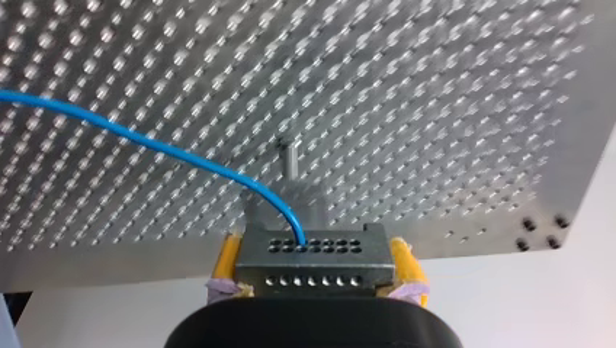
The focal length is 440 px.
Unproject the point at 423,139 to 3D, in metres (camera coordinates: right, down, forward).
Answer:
(0.086, -0.035, 0.330)

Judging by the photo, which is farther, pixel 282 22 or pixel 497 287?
pixel 497 287

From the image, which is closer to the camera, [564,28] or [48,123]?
[564,28]

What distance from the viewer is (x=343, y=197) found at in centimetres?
36.2

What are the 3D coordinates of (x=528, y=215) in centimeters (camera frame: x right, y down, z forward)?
(19.6, 2.6, 39.4)

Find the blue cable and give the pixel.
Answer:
(146, 144)

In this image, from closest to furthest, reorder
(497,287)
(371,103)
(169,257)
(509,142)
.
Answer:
1. (371,103)
2. (509,142)
3. (169,257)
4. (497,287)

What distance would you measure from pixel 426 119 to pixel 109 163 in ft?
0.794

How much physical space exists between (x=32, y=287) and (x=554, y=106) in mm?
496

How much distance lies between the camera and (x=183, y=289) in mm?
718

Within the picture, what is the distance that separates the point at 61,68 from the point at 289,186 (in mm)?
178

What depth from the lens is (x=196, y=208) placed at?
1.203ft

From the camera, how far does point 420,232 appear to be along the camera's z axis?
1.318 ft

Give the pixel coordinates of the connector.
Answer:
(313, 263)

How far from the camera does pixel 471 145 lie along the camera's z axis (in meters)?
0.339

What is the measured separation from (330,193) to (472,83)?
0.446ft

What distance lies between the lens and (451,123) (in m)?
0.321

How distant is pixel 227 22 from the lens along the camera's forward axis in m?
0.270

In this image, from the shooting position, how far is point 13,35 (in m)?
0.270
